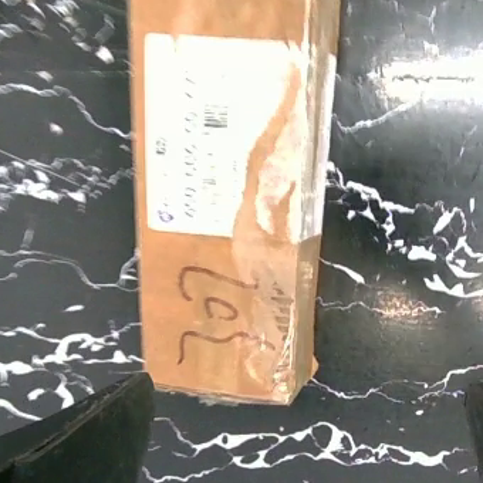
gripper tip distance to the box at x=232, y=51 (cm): 14
